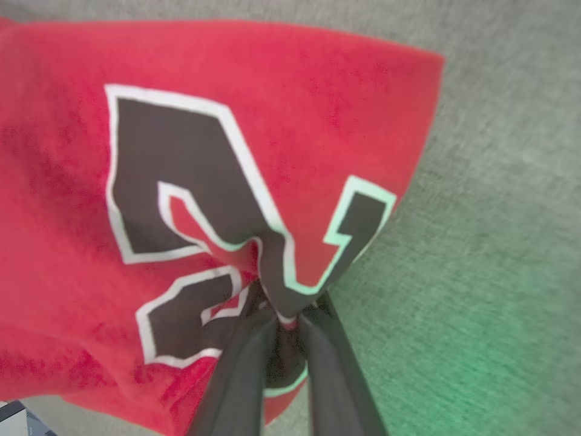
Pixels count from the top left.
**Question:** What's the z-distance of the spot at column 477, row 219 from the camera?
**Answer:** 8.6 cm, roughly.

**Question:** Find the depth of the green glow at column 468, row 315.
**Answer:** Depth: 8.9 cm.

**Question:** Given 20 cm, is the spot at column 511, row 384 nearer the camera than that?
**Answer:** Yes.

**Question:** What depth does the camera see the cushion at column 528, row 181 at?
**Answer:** About 8.2 cm.

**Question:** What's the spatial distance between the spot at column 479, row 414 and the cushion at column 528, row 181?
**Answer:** Roughly 7.1 cm in a straight line.

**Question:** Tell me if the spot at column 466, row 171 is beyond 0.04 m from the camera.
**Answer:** Yes.

